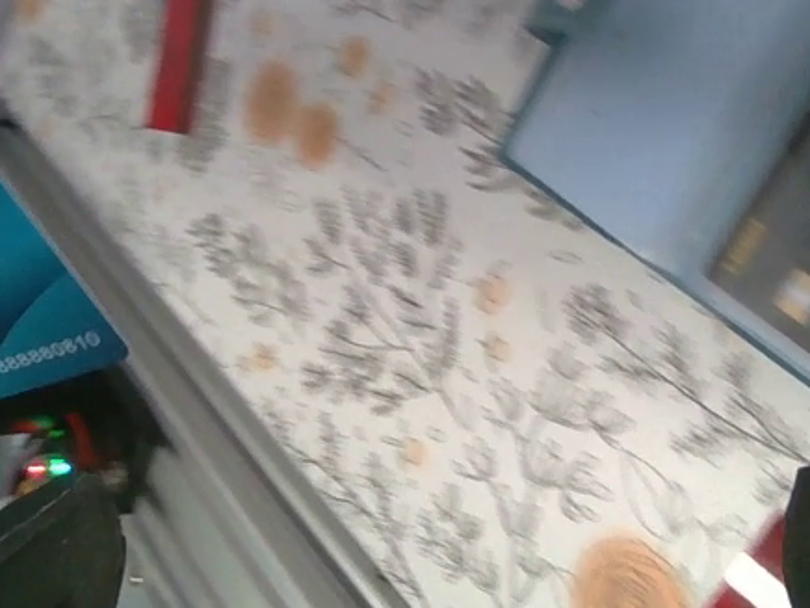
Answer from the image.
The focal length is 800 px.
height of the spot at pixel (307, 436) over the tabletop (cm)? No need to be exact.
0 centimeters

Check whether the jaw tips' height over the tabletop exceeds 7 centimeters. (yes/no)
yes

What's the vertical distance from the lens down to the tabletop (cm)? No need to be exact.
22 centimeters

